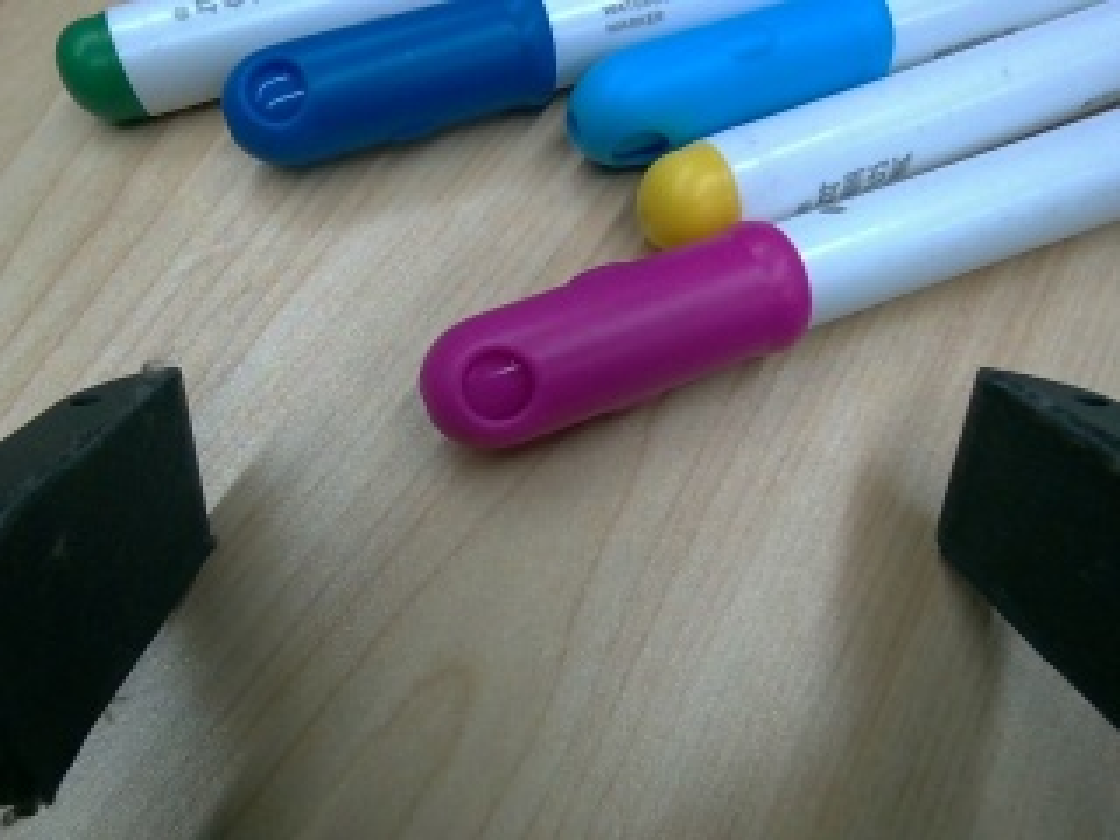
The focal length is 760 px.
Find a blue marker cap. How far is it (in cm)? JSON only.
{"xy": [341, 92], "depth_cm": 10.4}
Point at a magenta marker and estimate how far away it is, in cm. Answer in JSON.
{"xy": [659, 320], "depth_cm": 8.9}
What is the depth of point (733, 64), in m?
0.105
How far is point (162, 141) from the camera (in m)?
0.118
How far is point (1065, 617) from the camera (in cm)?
7.1
